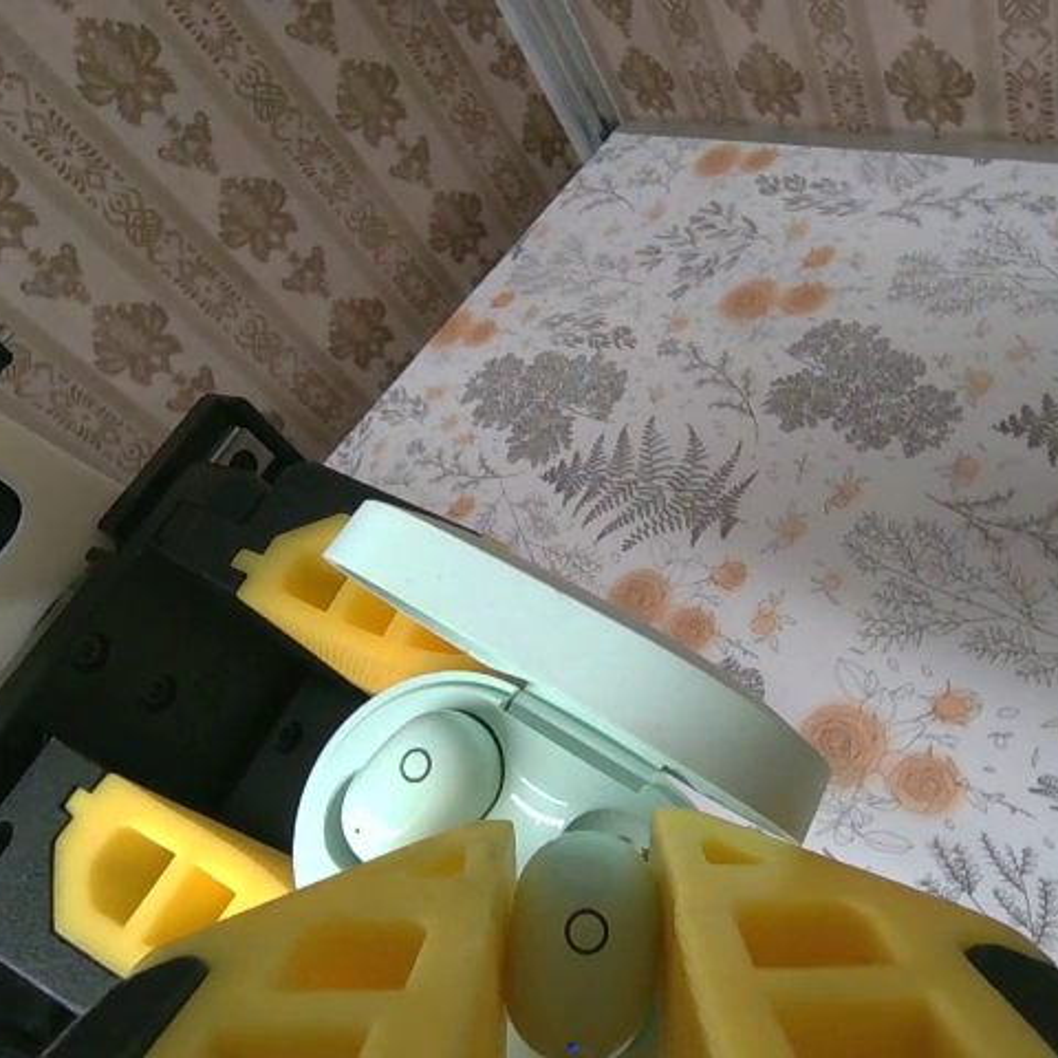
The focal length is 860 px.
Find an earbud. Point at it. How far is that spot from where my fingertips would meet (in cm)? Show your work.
Where the fingertips would meet: at (581, 856), depth ≈ 9.3 cm
Earbud: at (428, 781), depth ≈ 10.5 cm
Forward = object depth − fingertip depth = 10.5 − 9.3 = 1.2 cm
Right of the fingertips ≈ -1.9 cm
Down from the fingertips ≈ -0.5 cm
Total distance = √(forward² + right² + down²) = √(1.2² + (-1.9)² + (-0.5)²) = 2.3 cm
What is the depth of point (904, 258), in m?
0.558
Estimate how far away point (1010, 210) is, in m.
0.538
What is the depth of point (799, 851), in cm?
8.0
